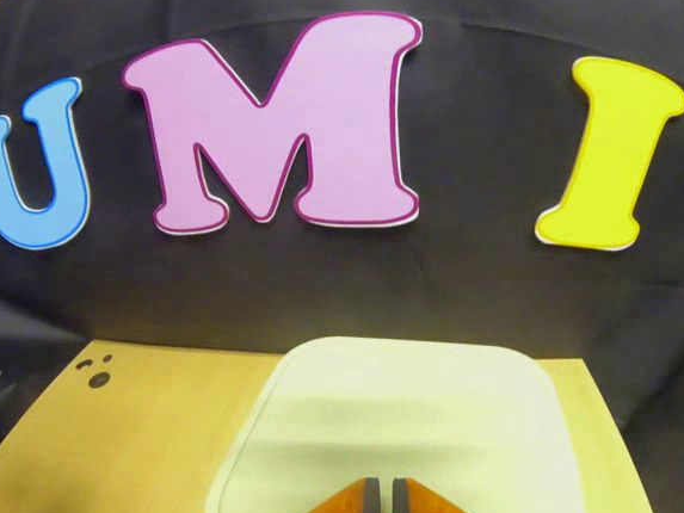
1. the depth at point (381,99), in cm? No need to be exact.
Approx. 38 cm
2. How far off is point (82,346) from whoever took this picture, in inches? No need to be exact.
Approx. 31 in
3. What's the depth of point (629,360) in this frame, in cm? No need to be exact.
Approx. 55 cm
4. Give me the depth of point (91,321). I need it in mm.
Approx. 700 mm
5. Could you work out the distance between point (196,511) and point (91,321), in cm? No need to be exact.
Approx. 53 cm
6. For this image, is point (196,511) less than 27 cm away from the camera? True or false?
False
